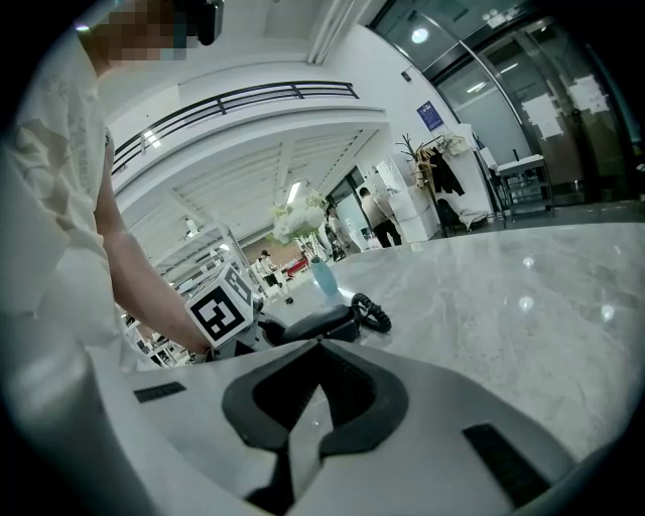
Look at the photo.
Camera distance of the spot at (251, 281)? 153.4 cm
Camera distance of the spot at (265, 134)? 148.5 cm
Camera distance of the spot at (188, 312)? 14.4 cm
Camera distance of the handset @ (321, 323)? 21.9 cm
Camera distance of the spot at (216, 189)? 223.1 cm
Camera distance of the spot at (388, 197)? 270.6 cm
